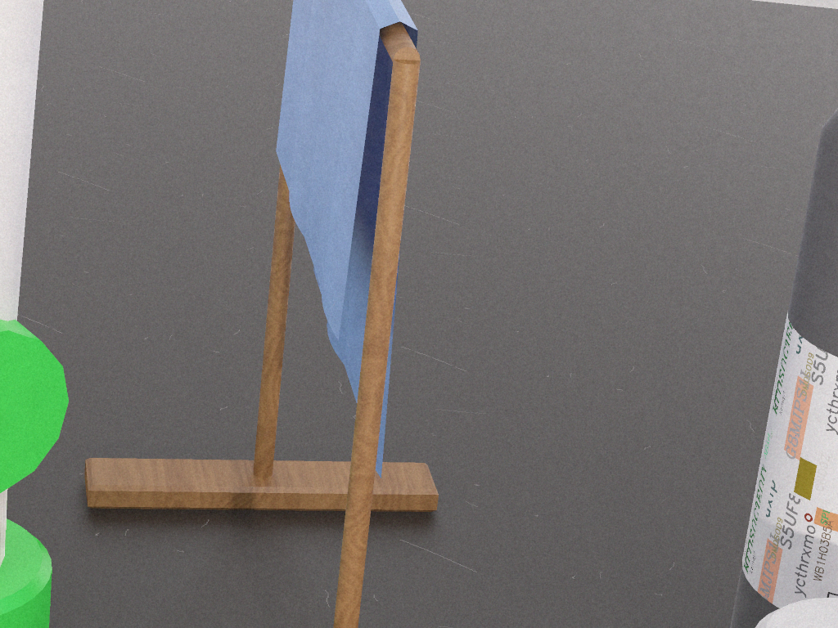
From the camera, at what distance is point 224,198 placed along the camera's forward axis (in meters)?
1.44

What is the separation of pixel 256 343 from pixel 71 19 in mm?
565

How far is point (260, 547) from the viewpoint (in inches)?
41.36

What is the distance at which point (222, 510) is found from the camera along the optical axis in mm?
1078

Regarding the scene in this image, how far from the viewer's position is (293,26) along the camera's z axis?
38.41 inches

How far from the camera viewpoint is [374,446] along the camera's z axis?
828 millimetres

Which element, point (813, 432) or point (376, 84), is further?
point (813, 432)

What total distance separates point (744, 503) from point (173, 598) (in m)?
0.29

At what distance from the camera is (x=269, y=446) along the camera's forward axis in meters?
1.08

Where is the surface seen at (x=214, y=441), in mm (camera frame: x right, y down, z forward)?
(-98, 61, 1140)

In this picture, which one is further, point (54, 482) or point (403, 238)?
point (403, 238)

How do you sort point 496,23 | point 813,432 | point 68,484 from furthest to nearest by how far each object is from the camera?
1. point 496,23
2. point 68,484
3. point 813,432

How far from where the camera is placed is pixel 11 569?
94.2 centimetres

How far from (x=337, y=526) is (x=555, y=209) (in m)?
0.45

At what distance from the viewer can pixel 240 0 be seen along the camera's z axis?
1.83 meters

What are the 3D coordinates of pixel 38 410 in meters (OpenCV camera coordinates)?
(-0.145, 0.037, 0.901)

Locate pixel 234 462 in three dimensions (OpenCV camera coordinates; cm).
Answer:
(-8.5, 6.9, 109.6)

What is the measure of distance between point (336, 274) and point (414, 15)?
1026 millimetres

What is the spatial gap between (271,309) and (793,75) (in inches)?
33.18

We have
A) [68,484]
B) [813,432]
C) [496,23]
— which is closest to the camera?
[813,432]

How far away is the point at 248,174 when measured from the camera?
1.48m

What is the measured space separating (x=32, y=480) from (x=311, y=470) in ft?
0.42

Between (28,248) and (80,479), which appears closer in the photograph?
(80,479)
